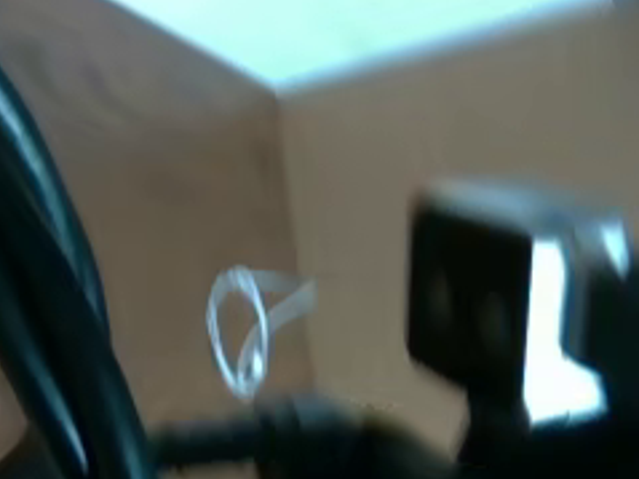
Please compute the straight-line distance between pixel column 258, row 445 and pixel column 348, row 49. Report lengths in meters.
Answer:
0.780m
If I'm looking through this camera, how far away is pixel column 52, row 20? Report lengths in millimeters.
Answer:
610mm
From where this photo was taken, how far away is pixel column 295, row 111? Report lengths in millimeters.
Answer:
1016mm
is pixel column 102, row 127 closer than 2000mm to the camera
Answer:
yes
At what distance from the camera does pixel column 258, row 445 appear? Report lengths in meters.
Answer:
0.194m
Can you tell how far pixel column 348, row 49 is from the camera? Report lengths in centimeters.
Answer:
93.4cm
